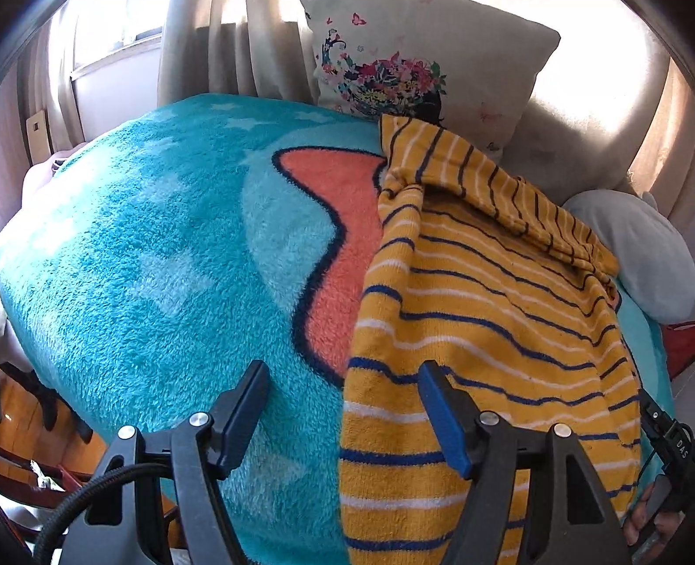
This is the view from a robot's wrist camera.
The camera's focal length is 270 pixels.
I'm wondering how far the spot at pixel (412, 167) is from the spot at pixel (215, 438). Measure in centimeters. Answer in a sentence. The distance of the spot at pixel (215, 438) from the spot at pixel (412, 167) is about 24.0 cm.
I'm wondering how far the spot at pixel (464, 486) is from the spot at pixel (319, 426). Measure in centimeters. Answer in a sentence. The distance of the spot at pixel (319, 426) from the spot at pixel (464, 486) is about 7.1 cm.
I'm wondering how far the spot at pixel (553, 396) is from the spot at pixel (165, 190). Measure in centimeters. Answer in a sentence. The distance of the spot at pixel (165, 190) from the spot at pixel (553, 396) is about 33.3 cm.
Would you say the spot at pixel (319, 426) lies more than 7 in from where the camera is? nope
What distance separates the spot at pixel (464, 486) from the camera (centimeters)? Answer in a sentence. The spot at pixel (464, 486) has a depth from the camera of 8.3 cm.
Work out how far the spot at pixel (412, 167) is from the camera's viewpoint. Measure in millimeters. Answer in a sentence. The z-distance from the camera to the spot at pixel (412, 167) is 223 mm.
